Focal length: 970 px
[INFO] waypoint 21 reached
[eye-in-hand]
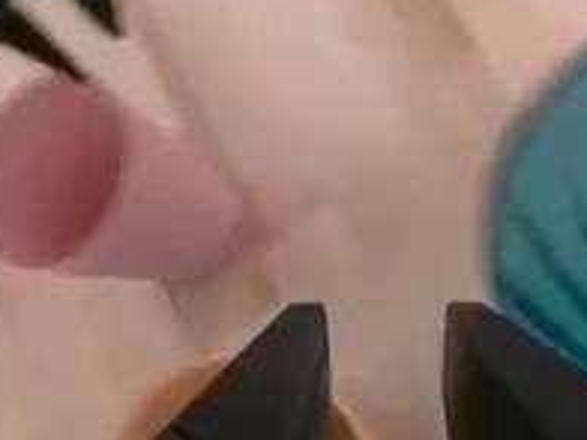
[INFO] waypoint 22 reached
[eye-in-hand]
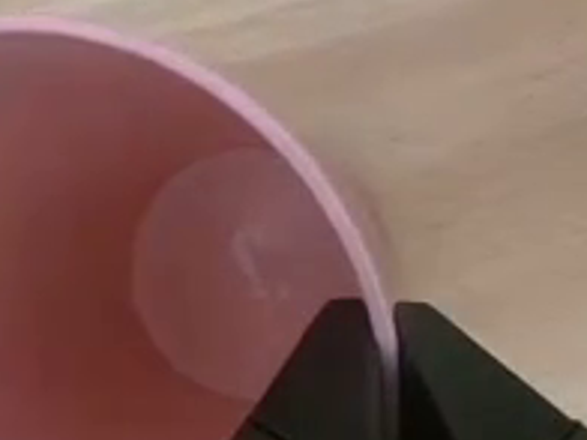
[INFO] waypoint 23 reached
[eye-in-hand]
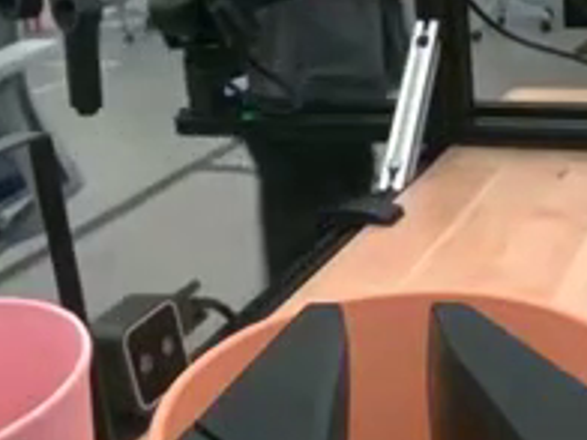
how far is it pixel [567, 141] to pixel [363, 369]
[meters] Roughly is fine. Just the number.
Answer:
0.65
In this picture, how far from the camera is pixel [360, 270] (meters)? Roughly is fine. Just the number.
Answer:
0.62
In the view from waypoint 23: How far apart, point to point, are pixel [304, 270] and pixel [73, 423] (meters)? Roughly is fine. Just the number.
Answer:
0.41
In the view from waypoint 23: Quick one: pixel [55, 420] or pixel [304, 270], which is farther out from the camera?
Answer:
pixel [304, 270]
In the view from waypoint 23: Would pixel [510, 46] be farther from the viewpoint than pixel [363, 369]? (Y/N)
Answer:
Y
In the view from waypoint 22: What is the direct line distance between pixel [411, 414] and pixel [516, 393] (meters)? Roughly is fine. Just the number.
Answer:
0.01
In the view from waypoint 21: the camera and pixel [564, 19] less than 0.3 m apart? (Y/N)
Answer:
N
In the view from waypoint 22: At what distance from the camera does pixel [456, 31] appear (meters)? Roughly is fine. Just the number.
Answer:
0.20
